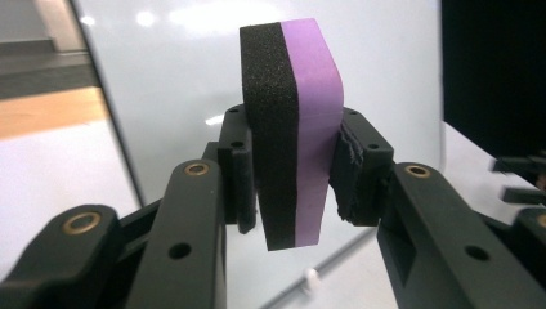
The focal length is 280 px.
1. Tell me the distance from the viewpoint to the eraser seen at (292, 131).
96 mm.
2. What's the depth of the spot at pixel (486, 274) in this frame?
49 mm.
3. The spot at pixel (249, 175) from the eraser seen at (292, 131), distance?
23 mm.
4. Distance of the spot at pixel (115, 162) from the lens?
325 mm.
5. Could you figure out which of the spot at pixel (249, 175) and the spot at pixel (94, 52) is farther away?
The spot at pixel (94, 52).
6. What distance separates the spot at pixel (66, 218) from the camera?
60 mm.
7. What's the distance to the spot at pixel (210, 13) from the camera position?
177 mm.
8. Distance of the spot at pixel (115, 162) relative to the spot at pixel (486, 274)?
354 mm.
